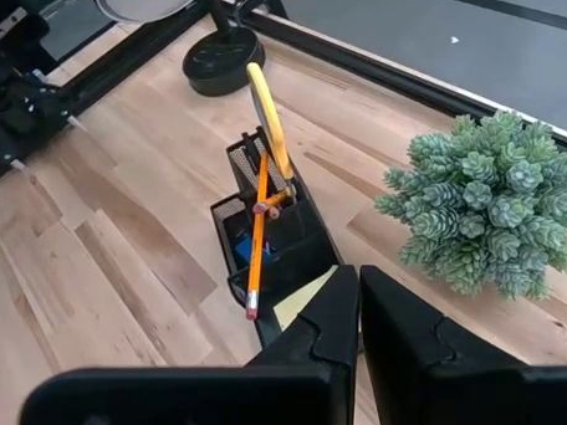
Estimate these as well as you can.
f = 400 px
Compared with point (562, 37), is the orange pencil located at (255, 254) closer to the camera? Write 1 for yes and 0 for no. 1
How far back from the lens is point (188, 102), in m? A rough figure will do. 0.62 m
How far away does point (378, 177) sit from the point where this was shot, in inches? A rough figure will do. 17 in
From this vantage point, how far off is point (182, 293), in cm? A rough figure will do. 44 cm
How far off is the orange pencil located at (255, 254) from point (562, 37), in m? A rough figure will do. 1.91 m
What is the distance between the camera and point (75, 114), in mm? 690 mm
